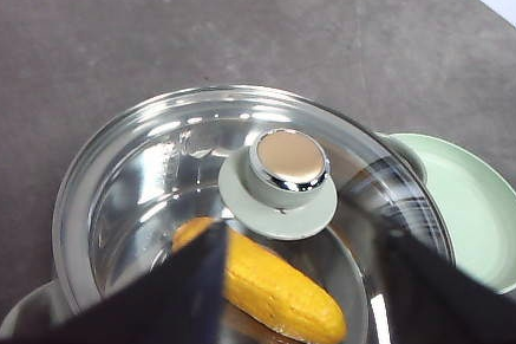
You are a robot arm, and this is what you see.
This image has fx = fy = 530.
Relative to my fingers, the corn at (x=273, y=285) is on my left.
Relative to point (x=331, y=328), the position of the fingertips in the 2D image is higher.
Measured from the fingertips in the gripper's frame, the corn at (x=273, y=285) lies 0.7 inches left, 5.1 inches down and 5.9 inches forward.
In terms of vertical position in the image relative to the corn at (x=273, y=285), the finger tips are further up.
